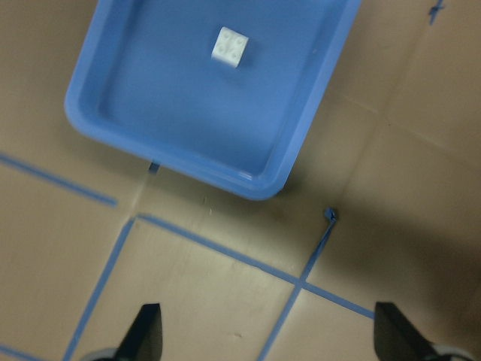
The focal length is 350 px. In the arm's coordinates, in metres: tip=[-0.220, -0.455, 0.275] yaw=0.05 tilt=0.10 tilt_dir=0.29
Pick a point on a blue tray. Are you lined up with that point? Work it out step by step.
Blue tray: pixel (149, 93)
Spot straight below the gripper: (232, 206)
Error right in the image: about -0.098 m
Error up in the image: about 0.143 m
Image right, in the arm's axes = (cos(yaw), sin(yaw)) = (cos(0.05), sin(0.05)) = (0.999, 0.050)
Image up, in the arm's axes = (-sin(yaw), cos(yaw)) = (-0.050, 0.999)
Move = error right * image right + error up * image up = -0.098 * (0.999, 0.050) + 0.143 * (-0.050, 0.999) = (-0.105, 0.138) m
New position = tip + move = (-0.220, -0.455) + (-0.105, 0.138) = (-0.325, -0.317) m
Length of the move = sqrt((-0.105)^2 + 0.138^2) = 0.173 m
Lined up (within 0.02 m)? 0.173 >= 0.02, so no
